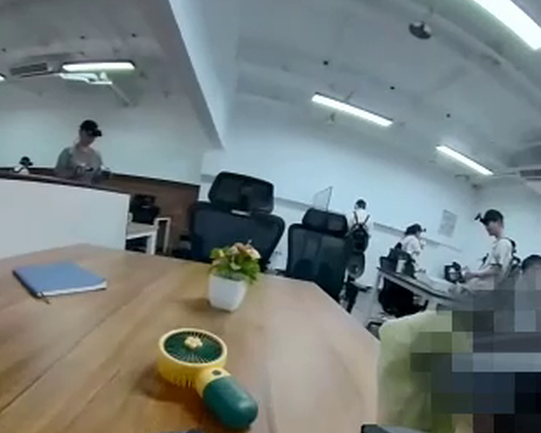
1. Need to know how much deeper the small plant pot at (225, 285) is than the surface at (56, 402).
My estimate is 35.6 centimetres.
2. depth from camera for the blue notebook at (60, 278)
It's roughly 49.5 centimetres from the lens.
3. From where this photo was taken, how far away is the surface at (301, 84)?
I'd estimate 470.8 centimetres.
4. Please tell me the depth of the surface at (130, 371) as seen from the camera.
That's 25.2 centimetres.
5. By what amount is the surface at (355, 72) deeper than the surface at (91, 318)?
My estimate is 368.4 centimetres.
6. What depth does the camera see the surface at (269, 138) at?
That's 524.6 centimetres.
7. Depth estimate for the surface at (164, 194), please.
Approximately 496.9 centimetres.
